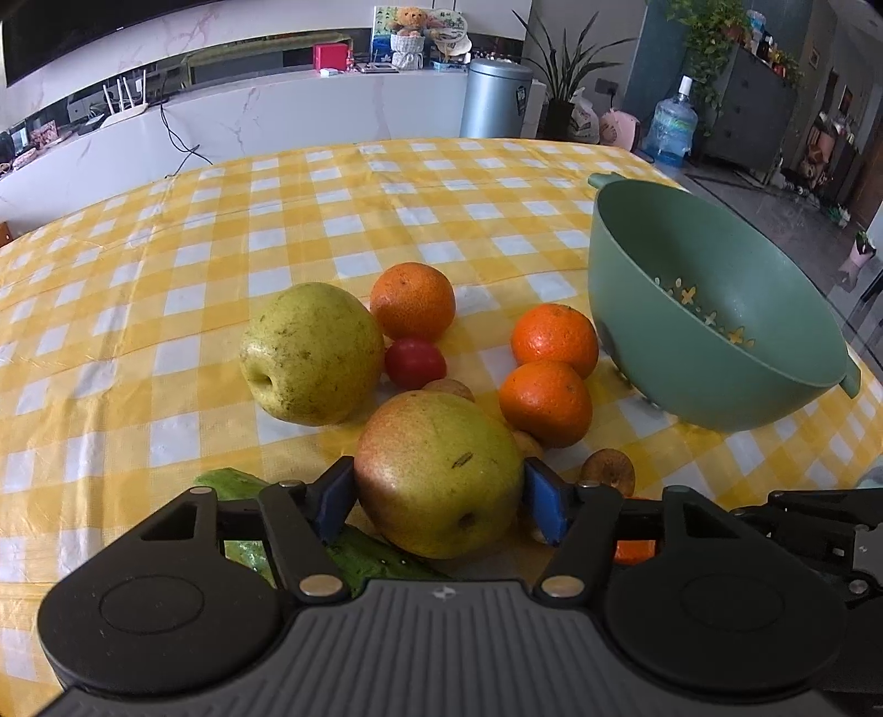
The breadth of the big green-yellow pear at x=440, y=474 is about 5.6 cm.
The straight-line distance between the cucumber at x=360, y=556 and the big green-yellow pear at x=440, y=474 is 3.9 cm.
The distance between the camera and the mandarin at x=553, y=332 comes out to 20.1 cm.
